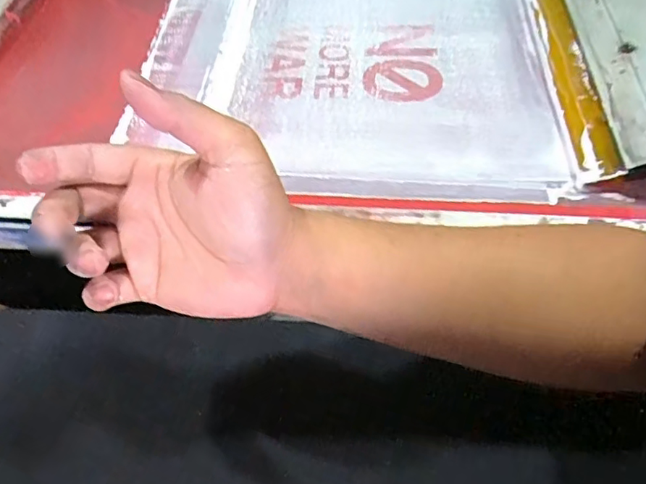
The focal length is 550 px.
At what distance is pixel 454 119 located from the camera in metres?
0.47

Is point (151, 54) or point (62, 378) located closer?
point (62, 378)

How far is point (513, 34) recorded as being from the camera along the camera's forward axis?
52.9 centimetres

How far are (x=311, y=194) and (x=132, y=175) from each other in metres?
0.18

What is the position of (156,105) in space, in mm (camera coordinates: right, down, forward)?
(-66, -54, 213)

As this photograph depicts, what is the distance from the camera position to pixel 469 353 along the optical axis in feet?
0.89

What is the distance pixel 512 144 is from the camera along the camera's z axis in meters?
0.44

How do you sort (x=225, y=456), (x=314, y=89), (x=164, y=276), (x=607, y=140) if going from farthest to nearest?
(x=314, y=89)
(x=607, y=140)
(x=225, y=456)
(x=164, y=276)

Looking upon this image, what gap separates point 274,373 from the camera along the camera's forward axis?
1.050 ft

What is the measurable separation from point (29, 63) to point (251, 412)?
17.62 inches

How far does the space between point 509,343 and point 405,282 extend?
0.06 m

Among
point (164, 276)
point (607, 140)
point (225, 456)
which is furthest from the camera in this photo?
point (607, 140)

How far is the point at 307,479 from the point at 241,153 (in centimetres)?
17.8

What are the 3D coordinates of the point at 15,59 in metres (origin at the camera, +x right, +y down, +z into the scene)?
(-0.312, -0.184, 0.534)

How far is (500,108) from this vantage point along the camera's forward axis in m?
0.47

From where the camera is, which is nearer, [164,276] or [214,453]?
[164,276]

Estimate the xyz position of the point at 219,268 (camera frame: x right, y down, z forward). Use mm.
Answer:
(-46, 12, 237)

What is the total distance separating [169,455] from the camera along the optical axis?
0.29m

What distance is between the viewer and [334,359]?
31.8 centimetres

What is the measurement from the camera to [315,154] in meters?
0.44

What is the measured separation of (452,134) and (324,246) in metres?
0.25

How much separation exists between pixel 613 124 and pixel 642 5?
0.12 m
